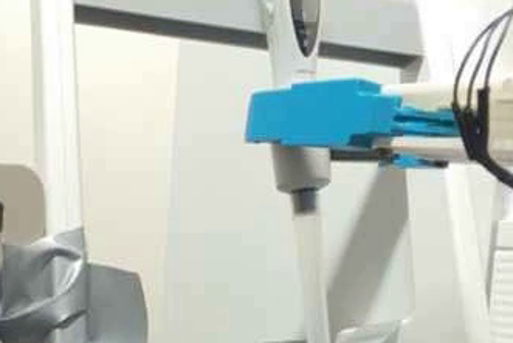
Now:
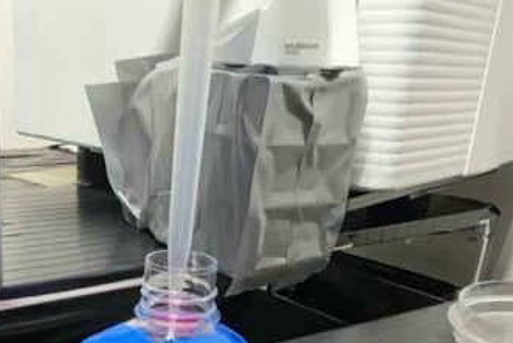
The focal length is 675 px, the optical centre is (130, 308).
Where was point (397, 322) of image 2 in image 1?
out of view
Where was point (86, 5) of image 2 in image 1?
[231, 287]
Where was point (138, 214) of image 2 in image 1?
out of view
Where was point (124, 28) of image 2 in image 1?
[267, 310]
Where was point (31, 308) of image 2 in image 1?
out of view
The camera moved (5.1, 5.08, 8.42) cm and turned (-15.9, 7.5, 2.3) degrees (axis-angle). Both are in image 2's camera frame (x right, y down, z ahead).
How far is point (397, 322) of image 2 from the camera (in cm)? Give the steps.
In image 1: out of view, so can't triangulate
Depth by eye ≈ 35.4 cm
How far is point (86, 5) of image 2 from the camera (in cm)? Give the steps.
In image 1: (231, 287)
Lens distortion: small
Corrected for the turn = (231, 287) rotated by (15.9, -7.5, -2.3) degrees = (139, 91)
Parallax in y = 91 − 5 = 86 px
Pixels from centre = 91 − 308 = -217 px
Depth = (focal length × move down − pixels from centre × move ahead) / parallax = (675 × 5.08 − (-217) × 8.42) / 86 = (3429 − (-1827.14)) / 86 = 5256.14 / 86 = 61.1 cm
